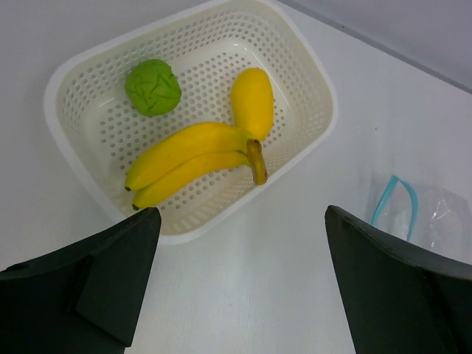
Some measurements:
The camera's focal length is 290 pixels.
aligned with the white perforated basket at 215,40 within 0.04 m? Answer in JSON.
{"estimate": false}
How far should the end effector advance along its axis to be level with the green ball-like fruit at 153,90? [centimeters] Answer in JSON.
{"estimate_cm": 22.6}
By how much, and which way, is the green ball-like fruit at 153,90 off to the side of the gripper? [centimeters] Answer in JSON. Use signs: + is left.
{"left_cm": 11.0}
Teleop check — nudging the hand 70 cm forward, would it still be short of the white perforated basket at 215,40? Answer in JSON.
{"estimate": false}
